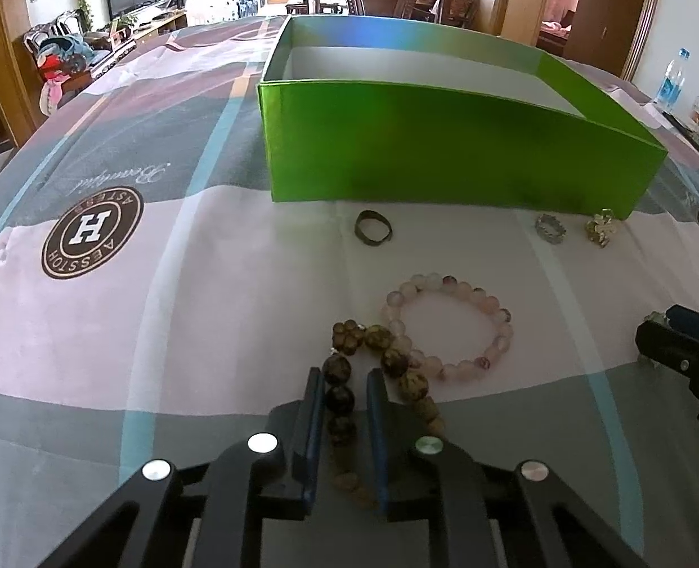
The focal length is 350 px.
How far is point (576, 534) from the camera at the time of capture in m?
0.043

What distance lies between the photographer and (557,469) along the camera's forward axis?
11.0 cm

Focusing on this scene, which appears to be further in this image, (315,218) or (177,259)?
(315,218)

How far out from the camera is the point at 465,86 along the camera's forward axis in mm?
312

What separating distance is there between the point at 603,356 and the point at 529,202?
0.355 feet

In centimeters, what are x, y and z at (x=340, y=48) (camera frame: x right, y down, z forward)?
(-0.7, -22.8, 28.0)

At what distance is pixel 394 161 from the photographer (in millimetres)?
172

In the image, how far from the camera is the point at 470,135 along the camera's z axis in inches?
6.27

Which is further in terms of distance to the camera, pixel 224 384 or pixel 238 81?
pixel 238 81

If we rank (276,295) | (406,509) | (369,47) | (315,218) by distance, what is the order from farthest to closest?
(369,47) > (315,218) > (276,295) > (406,509)

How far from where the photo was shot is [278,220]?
182mm

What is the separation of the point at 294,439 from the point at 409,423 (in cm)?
3.2

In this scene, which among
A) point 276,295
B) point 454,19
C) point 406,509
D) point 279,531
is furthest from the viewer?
point 454,19

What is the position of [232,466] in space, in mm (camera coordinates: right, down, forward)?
(-26, 40, 65)

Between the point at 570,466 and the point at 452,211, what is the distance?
15.2 centimetres

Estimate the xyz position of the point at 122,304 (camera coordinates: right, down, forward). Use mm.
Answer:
(-112, 10, 145)

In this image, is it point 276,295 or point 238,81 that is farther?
point 238,81

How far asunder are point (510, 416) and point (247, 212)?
16.7 cm

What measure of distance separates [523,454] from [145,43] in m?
0.820

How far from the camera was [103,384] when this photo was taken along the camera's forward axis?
12.0cm

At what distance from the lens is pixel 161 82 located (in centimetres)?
32.7

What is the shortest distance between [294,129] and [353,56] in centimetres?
20.3

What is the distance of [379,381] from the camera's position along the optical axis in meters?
0.113
